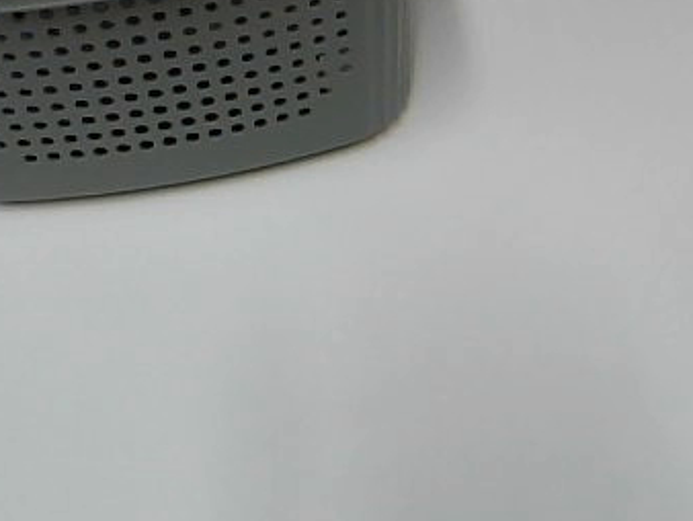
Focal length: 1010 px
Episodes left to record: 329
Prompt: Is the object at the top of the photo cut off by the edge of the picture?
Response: Yes, only part of it is in view.

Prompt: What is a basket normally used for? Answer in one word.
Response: Storage

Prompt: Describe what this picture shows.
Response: Part of a grey plastic container with rows of small holes sits on a plain, pale surface.

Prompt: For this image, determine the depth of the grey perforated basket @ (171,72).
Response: Close to 16.3 inches.

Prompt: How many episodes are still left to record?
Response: 329 episodes

